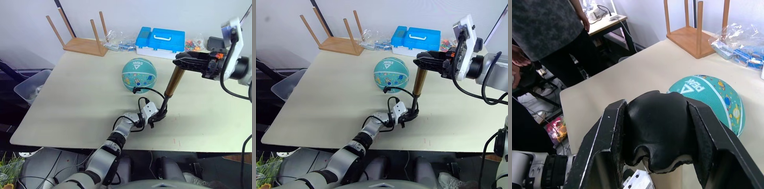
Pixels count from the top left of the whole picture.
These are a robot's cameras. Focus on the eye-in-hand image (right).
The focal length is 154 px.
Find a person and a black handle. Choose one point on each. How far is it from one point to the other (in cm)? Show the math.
Person: at (555, 35), depth ≈ 80.6 cm
Black handle: at (658, 132), depth ≈ 6.9 cm
Difference in the image plane ≈ 56.2 cm
Depth difference = 80.6 − 6.9 = 73.7 cm
Distance = √(difference in the image plane² + depth difference²) = √(56.2² + 73.7²) = 92.7 cm
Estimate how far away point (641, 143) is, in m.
0.07
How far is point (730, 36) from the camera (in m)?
0.57
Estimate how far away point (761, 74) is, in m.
0.46
